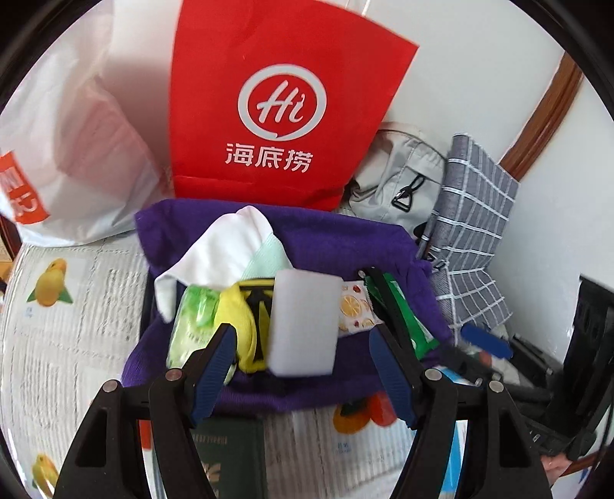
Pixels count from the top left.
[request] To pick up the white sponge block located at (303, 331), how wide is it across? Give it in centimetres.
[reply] I'd say 5.4 cm.
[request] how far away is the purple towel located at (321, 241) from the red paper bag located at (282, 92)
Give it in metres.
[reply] About 0.189 m.
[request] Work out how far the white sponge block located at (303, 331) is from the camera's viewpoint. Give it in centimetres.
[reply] It's about 17.1 cm away.
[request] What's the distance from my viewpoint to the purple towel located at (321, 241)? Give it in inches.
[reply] Close to 12.1 in.
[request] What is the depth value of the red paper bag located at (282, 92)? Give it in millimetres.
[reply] About 176 mm.
